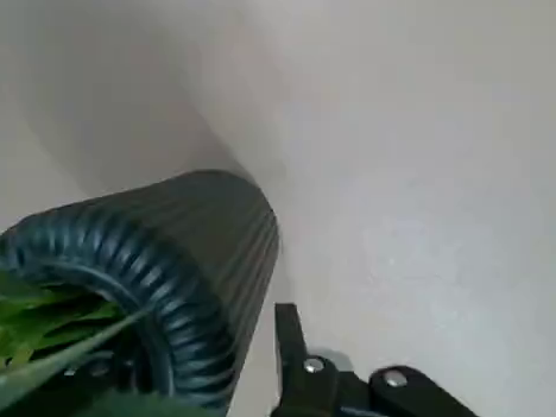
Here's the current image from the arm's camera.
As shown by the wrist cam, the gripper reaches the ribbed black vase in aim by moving up.
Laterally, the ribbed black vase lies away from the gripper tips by 1cm left.
